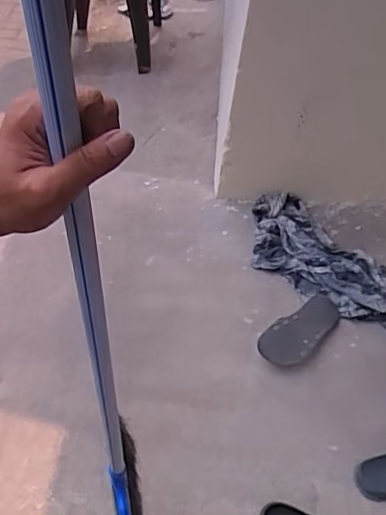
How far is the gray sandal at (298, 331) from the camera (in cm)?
135.1
